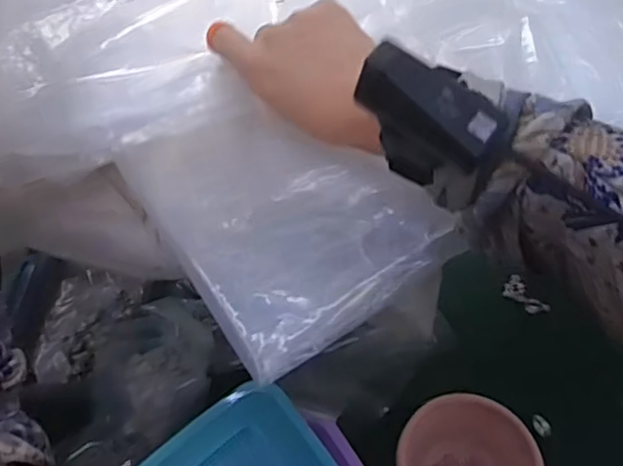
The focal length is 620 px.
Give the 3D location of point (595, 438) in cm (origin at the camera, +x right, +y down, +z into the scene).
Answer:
(34.2, 24.5, 76.5)

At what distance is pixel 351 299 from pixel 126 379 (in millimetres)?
494

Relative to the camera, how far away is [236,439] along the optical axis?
28.07 inches

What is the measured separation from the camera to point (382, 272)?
391 mm

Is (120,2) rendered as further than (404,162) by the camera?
Yes

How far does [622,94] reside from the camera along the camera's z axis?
0.417 m

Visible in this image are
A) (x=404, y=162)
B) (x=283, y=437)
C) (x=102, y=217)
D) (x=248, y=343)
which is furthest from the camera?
(x=283, y=437)

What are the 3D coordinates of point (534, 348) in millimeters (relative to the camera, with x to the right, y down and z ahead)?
(288, 147, 812)

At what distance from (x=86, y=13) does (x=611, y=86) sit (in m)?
0.383

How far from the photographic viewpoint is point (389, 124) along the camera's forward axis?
12.09 inches

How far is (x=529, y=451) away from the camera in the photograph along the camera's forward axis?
697 mm

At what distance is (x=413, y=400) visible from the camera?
2.693 feet

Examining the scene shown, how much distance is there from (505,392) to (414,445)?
5.57 inches

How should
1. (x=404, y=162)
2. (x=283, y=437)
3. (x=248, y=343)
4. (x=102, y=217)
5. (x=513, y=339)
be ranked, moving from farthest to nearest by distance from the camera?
(x=513, y=339) > (x=283, y=437) > (x=102, y=217) > (x=248, y=343) > (x=404, y=162)

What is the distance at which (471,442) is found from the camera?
30.32 inches

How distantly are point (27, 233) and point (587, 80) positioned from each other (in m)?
0.409

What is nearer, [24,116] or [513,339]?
[24,116]

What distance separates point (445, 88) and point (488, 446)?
1.964 feet

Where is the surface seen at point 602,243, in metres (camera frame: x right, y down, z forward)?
(0.134, 0.004, 0.285)

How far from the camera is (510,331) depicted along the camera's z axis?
0.819m

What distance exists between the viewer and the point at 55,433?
82.9 cm

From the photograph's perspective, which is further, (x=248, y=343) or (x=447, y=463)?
(x=447, y=463)

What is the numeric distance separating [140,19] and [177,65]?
0.213ft
